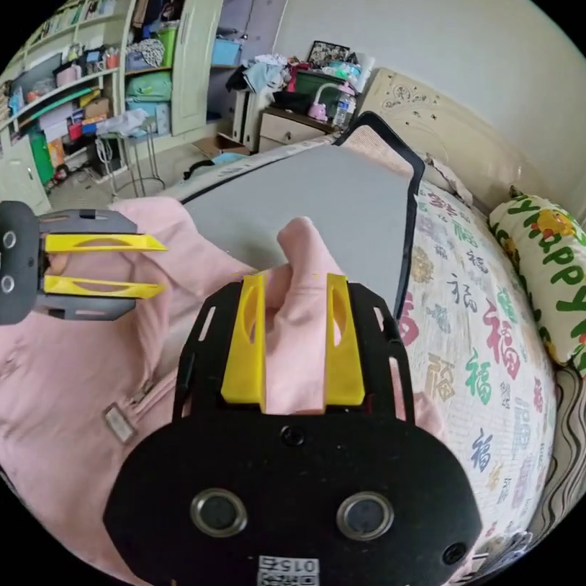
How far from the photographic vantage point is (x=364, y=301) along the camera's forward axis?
96 mm

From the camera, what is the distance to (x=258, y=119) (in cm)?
118.7

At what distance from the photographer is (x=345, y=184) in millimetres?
566

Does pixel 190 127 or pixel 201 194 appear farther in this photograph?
pixel 190 127

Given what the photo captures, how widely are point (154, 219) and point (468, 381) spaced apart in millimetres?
591

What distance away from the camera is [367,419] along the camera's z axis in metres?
0.05

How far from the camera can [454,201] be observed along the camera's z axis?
33.99 inches

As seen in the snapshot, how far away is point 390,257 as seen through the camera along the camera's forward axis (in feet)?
1.32

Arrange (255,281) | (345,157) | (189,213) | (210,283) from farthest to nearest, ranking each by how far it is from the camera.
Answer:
(345,157) > (189,213) > (210,283) > (255,281)

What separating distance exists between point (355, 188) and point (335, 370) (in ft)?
2.10

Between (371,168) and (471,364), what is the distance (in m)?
0.82

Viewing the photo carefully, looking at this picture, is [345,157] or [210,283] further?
[345,157]

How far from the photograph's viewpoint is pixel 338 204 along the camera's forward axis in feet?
1.57

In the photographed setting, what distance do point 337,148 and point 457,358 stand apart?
0.98m

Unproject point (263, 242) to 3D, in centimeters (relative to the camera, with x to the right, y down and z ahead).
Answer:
(-5.1, -8.7, 34.2)

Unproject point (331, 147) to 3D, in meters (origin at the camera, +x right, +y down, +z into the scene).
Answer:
(0.181, -0.682, 0.800)

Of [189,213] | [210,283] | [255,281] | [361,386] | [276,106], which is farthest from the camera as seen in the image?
[276,106]

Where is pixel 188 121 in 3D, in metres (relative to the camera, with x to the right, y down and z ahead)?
(-1.003, -1.585, 1.332)

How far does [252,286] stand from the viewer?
0.10 m

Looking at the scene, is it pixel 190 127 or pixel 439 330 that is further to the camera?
pixel 190 127

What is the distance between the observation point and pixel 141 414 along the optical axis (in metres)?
0.15

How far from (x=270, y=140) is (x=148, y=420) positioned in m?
1.62

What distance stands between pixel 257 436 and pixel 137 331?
0.23 metres
